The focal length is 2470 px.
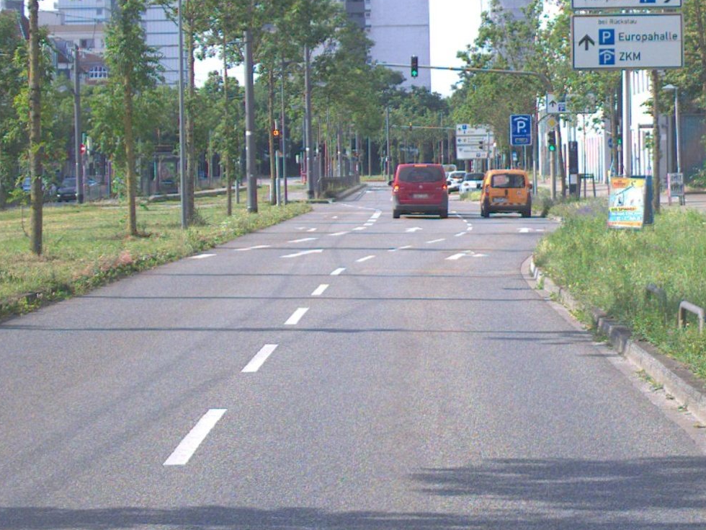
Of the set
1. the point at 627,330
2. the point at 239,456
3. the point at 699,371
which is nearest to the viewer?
the point at 239,456

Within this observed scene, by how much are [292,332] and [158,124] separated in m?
26.6

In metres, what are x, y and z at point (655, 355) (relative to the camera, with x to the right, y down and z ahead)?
(2.44, 0.72, 19.84)

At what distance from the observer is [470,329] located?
24.8 metres

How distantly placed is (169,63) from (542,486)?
38.1 metres

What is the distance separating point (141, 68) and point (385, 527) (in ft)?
130

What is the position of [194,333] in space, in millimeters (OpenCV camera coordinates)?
(-1511, 648, 23683)

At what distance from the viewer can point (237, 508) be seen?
11.3 meters

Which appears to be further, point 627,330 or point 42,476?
point 627,330

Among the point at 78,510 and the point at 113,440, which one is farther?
the point at 113,440

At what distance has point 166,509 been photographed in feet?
37.2

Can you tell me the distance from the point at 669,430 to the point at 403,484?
3150 millimetres

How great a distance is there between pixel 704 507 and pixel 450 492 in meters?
1.30

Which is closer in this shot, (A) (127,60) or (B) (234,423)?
(B) (234,423)

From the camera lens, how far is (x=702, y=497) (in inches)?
465

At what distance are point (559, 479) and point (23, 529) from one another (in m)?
3.07

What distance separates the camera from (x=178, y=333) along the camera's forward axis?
2370 centimetres

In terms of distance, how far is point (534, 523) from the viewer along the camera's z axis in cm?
1098

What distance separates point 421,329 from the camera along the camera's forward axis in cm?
2481

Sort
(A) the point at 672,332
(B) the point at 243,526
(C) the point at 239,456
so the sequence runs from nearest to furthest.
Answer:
(B) the point at 243,526 → (C) the point at 239,456 → (A) the point at 672,332

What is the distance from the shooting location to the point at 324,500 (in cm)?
1160

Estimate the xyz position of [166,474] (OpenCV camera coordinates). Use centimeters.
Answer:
(-96, 106, 1272)

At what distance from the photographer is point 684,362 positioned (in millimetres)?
18350
